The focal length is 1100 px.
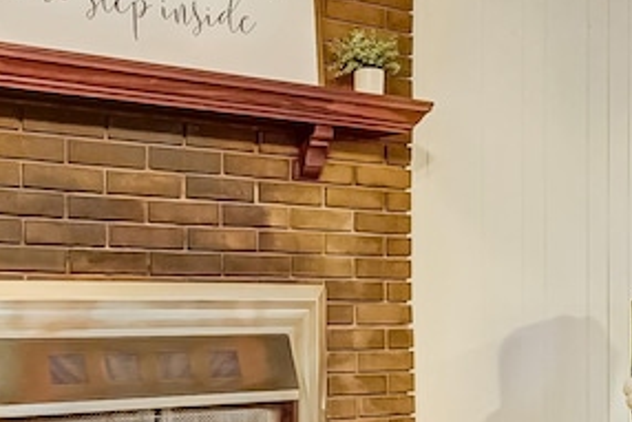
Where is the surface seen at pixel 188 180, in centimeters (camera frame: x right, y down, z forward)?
(-33, -8, 285)

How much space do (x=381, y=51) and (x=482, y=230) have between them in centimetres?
73

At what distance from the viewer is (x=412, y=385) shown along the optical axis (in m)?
3.19

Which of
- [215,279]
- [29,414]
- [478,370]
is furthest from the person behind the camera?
[478,370]

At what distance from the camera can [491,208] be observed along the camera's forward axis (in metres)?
3.48

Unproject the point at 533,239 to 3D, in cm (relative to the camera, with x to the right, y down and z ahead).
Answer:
(71, 9, 358)

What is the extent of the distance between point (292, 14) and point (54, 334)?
1.10 metres

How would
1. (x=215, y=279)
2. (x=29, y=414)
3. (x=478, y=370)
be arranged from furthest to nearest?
(x=478, y=370) → (x=215, y=279) → (x=29, y=414)

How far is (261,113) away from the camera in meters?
2.84

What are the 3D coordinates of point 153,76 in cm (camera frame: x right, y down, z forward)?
(-38, -31, 263)

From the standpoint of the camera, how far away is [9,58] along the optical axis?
244cm

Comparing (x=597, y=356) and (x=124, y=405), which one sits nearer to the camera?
(x=124, y=405)

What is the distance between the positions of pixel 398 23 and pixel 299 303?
2.94 feet

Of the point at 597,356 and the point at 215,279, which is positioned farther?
the point at 597,356

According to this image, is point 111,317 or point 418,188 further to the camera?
point 418,188

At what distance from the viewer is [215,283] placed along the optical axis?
9.37ft

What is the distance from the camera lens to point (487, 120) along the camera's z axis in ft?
11.4

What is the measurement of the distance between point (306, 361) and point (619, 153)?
1506 millimetres

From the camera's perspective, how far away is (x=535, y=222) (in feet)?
11.8

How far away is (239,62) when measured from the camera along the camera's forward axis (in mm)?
2947

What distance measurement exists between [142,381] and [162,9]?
935 millimetres

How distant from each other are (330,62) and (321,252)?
1.73 ft

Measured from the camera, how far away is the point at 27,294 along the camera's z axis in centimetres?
255
